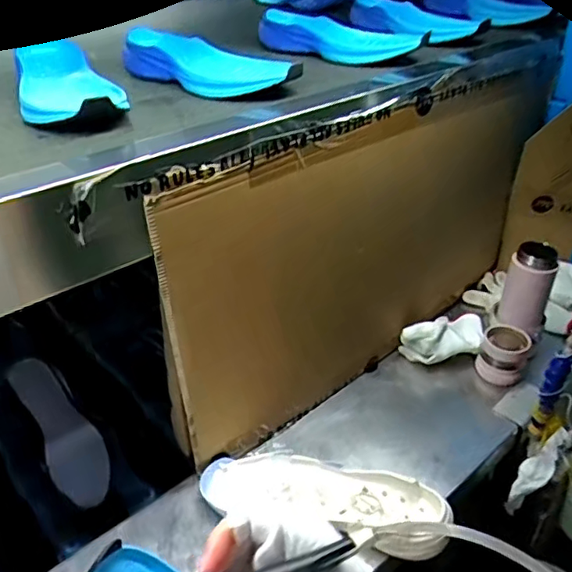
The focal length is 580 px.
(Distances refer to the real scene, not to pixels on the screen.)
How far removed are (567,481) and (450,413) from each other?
0.180 meters

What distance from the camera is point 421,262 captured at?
91.0 centimetres

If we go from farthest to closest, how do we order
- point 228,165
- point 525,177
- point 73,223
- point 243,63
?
point 525,177, point 243,63, point 228,165, point 73,223

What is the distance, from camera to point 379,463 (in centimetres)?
75.6

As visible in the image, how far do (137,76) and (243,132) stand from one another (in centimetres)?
25.2

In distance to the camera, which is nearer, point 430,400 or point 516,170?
point 430,400

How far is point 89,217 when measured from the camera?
1.567 ft

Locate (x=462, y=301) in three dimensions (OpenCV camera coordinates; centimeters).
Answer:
(32.4, 2.8, 106.8)

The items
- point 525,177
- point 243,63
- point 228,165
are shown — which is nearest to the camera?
point 228,165

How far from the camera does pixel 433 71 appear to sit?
2.465ft

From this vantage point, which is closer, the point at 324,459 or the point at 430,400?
the point at 324,459

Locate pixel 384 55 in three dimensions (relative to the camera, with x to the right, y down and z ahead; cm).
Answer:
(13.3, -31.2, 78.4)

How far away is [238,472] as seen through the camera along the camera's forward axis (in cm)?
71.7

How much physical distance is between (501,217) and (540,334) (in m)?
0.243

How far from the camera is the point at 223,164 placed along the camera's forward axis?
21.82 inches

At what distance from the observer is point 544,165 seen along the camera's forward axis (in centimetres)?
96.3

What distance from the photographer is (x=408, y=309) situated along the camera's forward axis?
3.051 ft

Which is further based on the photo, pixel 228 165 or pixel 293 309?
pixel 293 309

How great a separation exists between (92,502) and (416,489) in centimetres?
41.2

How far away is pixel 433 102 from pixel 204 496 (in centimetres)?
56.7

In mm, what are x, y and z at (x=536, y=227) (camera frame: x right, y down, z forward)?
(452, -107, 1049)

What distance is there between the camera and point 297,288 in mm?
797

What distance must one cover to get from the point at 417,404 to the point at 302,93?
1.637ft
